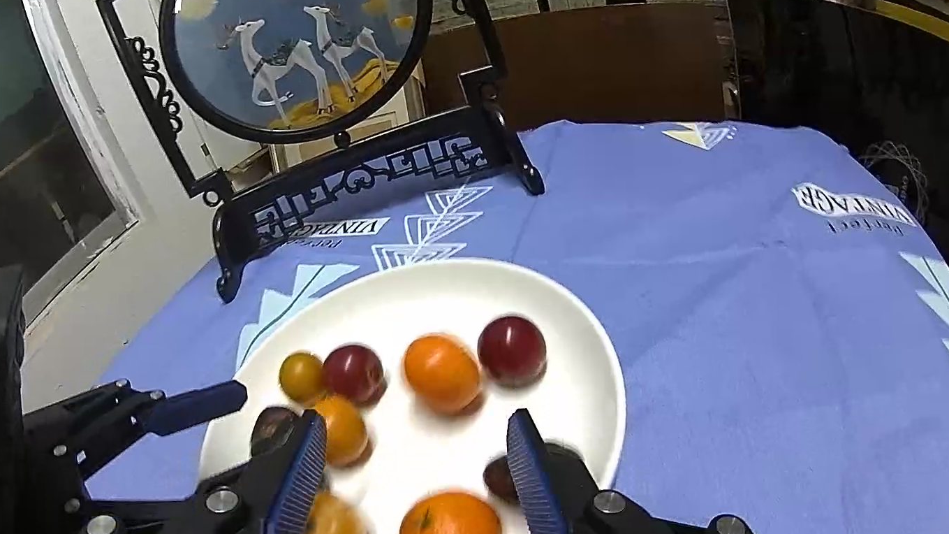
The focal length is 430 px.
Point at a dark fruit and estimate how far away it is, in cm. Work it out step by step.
Location: (510, 347)
Endpoints: (496, 319), (528, 383)
Size in pixels = sqrt((528 - 496)^2 + (383 - 319)^2) = 72 px
Actual size: about 4.1 cm
Distance from the camera = focal length * actual size / size in pixels = 430 * 4.1 / 72 = 24.5 cm
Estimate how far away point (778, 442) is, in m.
0.16
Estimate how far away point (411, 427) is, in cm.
25.6
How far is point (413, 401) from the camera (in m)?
0.27
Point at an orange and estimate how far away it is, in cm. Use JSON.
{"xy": [452, 532], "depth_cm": 15.8}
